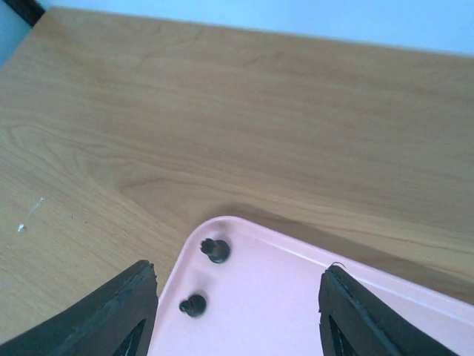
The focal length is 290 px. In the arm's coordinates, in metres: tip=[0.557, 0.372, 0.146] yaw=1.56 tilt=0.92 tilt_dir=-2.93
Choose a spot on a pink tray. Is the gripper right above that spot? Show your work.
Pink tray: pixel (261, 294)
Spot straight below the gripper: (287, 297)
Offset right in the image ≈ -0.018 m
Offset up in the image ≈ 0.002 m
Image right, in the arm's axes = (cos(yaw), sin(yaw)) = (cos(1.56), sin(1.56)) = (0.011, 1.000)
Image up, in the arm's axes = (-sin(yaw), cos(yaw)) = (-1.000, 0.011)
Move = offset right × image right + offset up × image up = -0.018 × (0.011, 1.000) + 0.002 × (-1.000, 0.011) = (-0.002, -0.018) m
Target = tip + move = (0.557, 0.372) + (-0.002, -0.018) = (0.555, 0.354) m
Distance to move = √((-0.002)² + (-0.018)²) = 0.018 m
Lined up (within 0.02 m)? 0.018 < 0.02, so yes
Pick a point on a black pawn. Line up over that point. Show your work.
Black pawn: pixel (218, 250)
Spot straight below the gripper: (287, 297)
Offset right in the image ≈ -0.044 m
Offset up in the image ≈ 0.031 m
Image right, in the arm's axes = (cos(yaw), sin(yaw)) = (cos(1.56), sin(1.56)) = (0.011, 1.000)
Image up, in the arm's axes = (-sin(yaw), cos(yaw)) = (-1.000, 0.011)
Move = offset right × image right + offset up × image up = -0.044 × (0.011, 1.000) + 0.031 × (-1.000, 0.011) = (-0.031, -0.044) m
Target = tip + move = (0.557, 0.372) + (-0.031, -0.044) = (0.526, 0.328) m
Distance to move = √((-0.031)² + (-0.044)²) = 0.054 m
Already lined up (within 0.02 m)? 0.054 ≥ 0.02, so no
